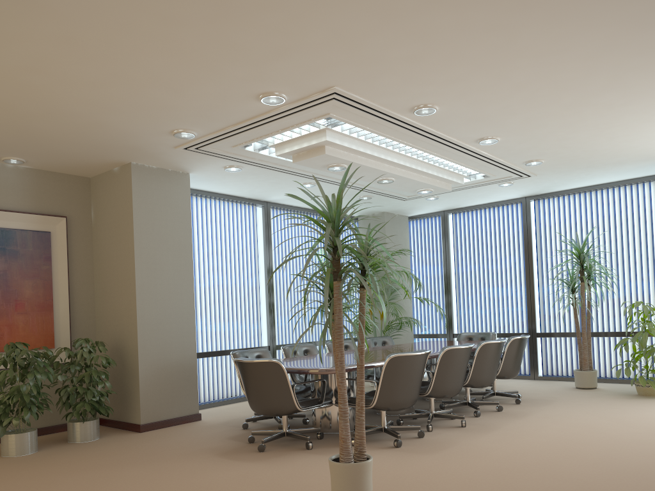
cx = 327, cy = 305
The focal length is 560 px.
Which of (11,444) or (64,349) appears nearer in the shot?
(11,444)

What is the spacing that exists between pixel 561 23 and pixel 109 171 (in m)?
5.08

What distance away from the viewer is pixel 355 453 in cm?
322

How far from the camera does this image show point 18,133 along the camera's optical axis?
5257mm

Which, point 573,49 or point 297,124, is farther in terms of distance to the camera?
point 297,124

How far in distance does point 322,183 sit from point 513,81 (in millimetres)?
3621

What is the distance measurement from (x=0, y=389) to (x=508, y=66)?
212 inches

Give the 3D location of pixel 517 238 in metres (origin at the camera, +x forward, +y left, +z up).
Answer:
(9.57, -3.22, 1.14)

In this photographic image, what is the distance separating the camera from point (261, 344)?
8.79 meters

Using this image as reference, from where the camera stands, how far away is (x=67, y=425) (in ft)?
19.6

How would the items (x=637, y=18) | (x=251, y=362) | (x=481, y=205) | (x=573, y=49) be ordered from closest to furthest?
(x=637, y=18), (x=573, y=49), (x=251, y=362), (x=481, y=205)

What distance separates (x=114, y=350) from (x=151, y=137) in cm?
257

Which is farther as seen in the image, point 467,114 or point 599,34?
point 467,114

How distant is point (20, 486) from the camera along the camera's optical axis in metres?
4.38

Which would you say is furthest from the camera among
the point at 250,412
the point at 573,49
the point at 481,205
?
the point at 481,205

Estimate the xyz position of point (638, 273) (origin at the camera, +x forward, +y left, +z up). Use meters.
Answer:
(8.42, -4.64, 0.47)

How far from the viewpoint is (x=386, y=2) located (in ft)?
10.8

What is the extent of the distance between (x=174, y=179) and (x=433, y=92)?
3.44 meters

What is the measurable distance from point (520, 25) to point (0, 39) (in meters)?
3.30

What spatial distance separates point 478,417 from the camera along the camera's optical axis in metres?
6.32

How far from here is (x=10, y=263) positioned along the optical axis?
617 centimetres

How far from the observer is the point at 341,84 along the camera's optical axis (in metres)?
4.45

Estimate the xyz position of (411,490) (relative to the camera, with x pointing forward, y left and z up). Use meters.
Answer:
(3.86, -0.58, -1.27)
